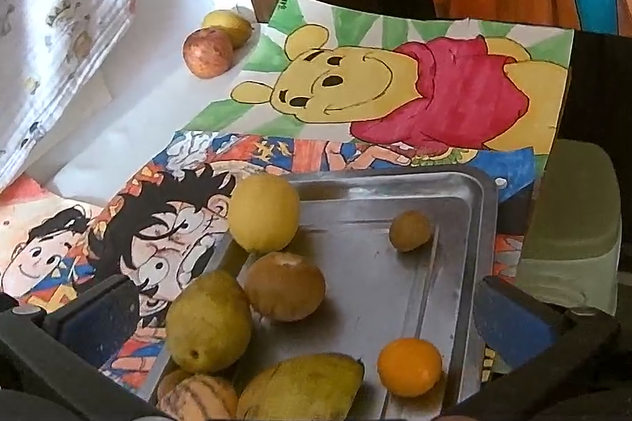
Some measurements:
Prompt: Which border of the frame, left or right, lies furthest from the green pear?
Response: right

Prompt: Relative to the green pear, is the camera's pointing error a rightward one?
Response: yes

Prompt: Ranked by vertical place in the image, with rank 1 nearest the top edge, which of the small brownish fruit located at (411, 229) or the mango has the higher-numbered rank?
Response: the mango

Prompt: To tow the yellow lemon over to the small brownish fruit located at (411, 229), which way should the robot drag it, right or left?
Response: right

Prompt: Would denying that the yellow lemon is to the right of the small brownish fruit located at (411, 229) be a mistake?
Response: no

